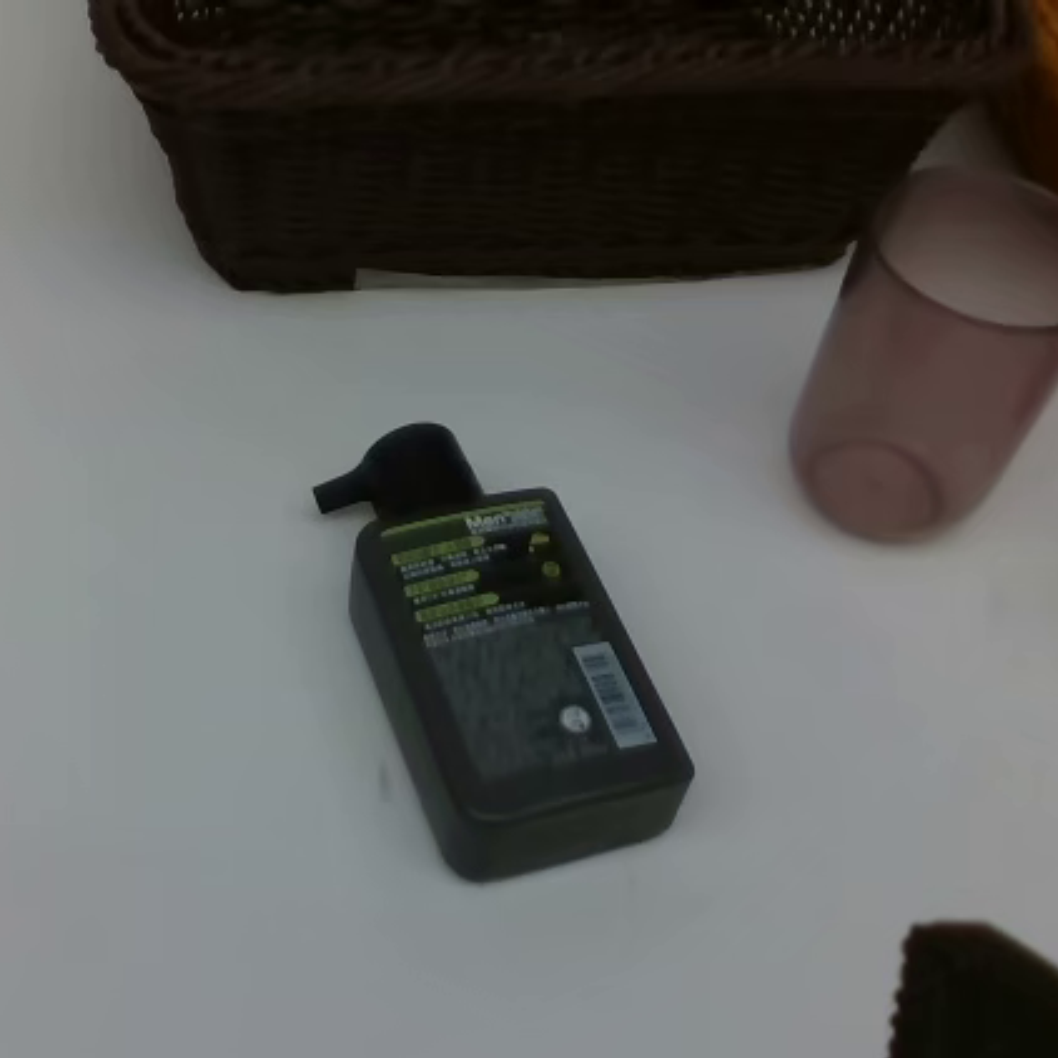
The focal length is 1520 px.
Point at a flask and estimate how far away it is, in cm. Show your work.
Location: (512, 675)
Edge pixels: (378, 693), (610, 600)
Size in pixels = √((610 - 378)² + (693 - 600)²) = 250 px
Real size ≈ 6.8 cm
Depth = focal length × real size / size in pixels = 1520 × 6.8 / 250 = 41.3 cm
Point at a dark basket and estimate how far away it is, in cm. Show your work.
Location: (562, 179)
Edge pixels: (161, 146), (921, 146)
Size in pixels = 921 - 161 = 760 px
Real size ≈ 24.5 cm
Depth = focal length × real size / size in pixels = 1520 × 24.5 / 760 = 49.0 cm
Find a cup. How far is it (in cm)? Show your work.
Location: (946, 349)
Edge pixels: (828, 519), (1039, 187)
Size in pixels = √((1039 - 828)² + (519 - 187)²) = 393 px
Real size ≈ 11.2 cm
Depth = focal length × real size / size in pixels = 1520 × 11.2 / 393 = 43.3 cm
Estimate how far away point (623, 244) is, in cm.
52.8
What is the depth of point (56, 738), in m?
0.419
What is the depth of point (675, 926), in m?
0.396
